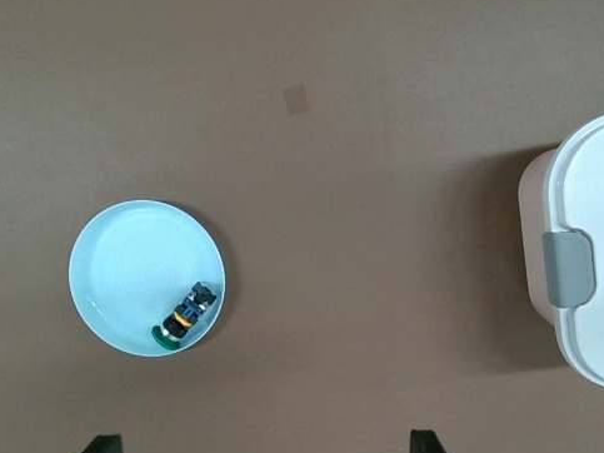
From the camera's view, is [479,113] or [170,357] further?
[170,357]

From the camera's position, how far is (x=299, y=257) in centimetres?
56.4

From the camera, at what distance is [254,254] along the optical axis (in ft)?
1.858

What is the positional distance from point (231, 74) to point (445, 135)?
0.247 meters

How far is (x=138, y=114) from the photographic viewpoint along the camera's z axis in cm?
55.9

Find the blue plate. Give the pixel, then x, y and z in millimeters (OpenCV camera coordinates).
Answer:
[135,265], at (-198, 47, 574)

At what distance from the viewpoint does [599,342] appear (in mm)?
408

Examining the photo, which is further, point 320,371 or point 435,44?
point 320,371

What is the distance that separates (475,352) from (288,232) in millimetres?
262

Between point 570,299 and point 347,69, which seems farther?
point 347,69

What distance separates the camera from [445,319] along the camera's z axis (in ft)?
1.842

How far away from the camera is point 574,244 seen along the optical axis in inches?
15.70

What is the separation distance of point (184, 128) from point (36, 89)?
177mm

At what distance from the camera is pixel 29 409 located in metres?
0.599

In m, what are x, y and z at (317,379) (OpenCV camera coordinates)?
(0.018, 0.185, 0.576)

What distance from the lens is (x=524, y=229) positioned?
53.1 centimetres

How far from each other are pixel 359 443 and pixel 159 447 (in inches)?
9.93

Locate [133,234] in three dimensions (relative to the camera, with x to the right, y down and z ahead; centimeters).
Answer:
(-19.9, 1.0, 57.0)
